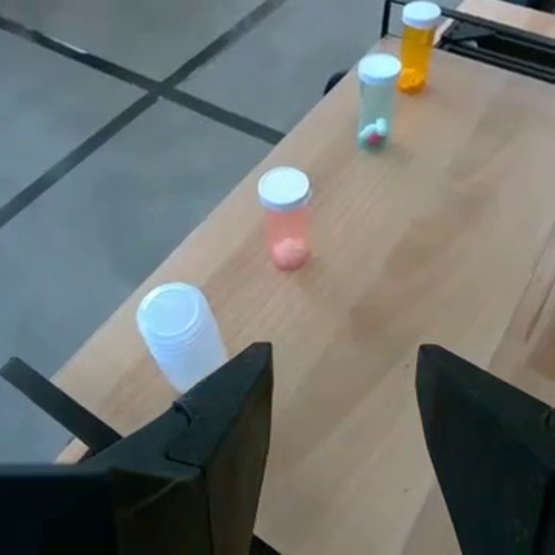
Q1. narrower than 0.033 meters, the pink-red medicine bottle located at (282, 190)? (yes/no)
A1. Yes.

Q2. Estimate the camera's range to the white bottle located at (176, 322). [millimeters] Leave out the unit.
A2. 218

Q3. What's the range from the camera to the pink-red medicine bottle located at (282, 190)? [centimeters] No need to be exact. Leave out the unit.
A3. 25

